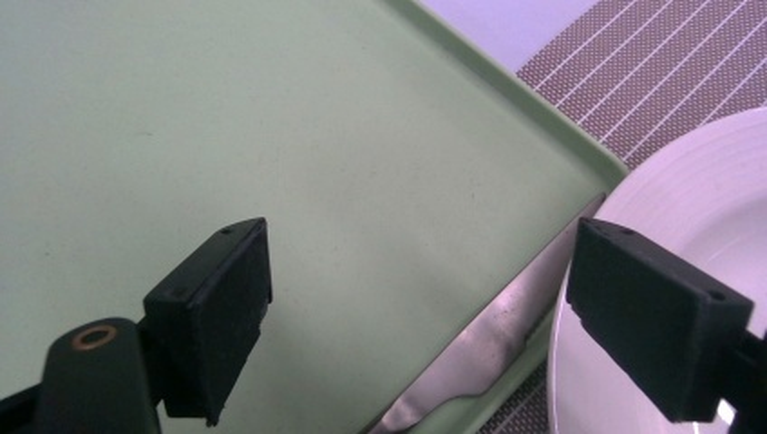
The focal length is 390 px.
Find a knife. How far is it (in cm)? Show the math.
Location: (485, 348)
Edges: (482, 311), (522, 350)
Size in the image = √((522 − 482)² + (350 − 311)²) = 56 px
Actual size ≈ 2.0 cm
Distance from the camera = focal length × actual size / size in the image = 390 × 2.0 / 56 = 13.9 cm
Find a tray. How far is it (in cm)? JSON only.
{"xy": [203, 116], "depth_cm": 19.0}
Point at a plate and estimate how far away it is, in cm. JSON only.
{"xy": [691, 199], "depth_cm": 13.6}
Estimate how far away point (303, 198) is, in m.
0.174
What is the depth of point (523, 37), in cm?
19.5
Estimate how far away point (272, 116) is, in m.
0.187
